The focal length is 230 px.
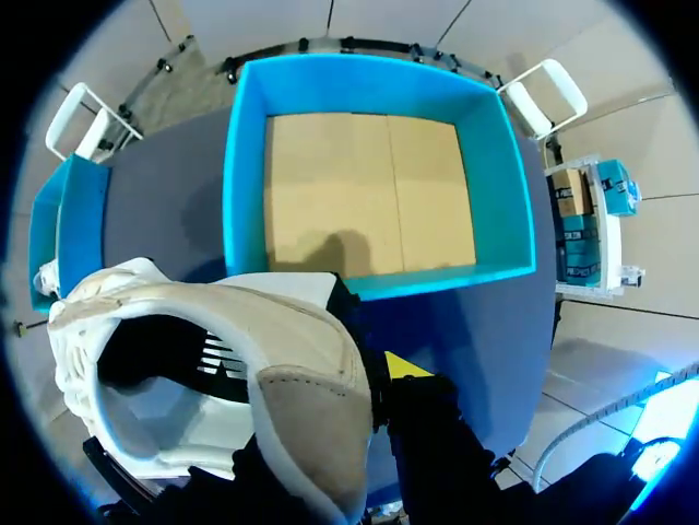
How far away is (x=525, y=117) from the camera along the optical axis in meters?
0.879

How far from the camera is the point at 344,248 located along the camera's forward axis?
0.340 m

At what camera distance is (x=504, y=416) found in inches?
17.45

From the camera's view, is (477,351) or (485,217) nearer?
(485,217)

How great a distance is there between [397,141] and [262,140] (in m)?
0.223

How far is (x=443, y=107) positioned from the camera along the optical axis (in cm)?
31.6

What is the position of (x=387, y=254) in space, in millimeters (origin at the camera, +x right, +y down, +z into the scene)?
(34, -23, 353)

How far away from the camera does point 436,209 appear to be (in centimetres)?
37.0

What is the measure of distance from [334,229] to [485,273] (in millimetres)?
217

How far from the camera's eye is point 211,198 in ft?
0.972

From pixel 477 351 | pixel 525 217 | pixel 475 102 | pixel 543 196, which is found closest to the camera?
pixel 525 217

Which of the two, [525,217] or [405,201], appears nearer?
[525,217]

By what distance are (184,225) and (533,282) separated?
0.719m

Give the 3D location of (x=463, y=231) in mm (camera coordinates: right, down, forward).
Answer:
(177, -67, 383)

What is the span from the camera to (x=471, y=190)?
1.235ft

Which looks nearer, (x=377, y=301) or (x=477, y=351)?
(x=377, y=301)

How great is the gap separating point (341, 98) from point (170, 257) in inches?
14.88

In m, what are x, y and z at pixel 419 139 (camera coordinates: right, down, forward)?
(0.099, -0.233, 0.360)

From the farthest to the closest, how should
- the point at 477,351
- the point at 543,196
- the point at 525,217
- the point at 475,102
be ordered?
the point at 543,196 → the point at 477,351 → the point at 475,102 → the point at 525,217

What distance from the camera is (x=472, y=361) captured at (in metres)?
0.404

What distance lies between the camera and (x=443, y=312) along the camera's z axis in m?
0.384

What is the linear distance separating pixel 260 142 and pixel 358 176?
0.535 feet

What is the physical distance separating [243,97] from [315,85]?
0.119 meters
